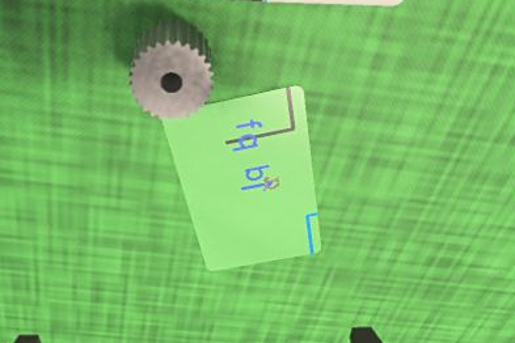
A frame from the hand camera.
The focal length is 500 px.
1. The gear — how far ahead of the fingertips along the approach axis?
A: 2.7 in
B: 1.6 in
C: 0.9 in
A
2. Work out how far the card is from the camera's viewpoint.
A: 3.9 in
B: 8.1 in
B
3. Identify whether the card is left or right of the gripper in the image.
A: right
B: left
A
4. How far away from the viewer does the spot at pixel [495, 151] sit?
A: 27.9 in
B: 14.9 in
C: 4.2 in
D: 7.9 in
D
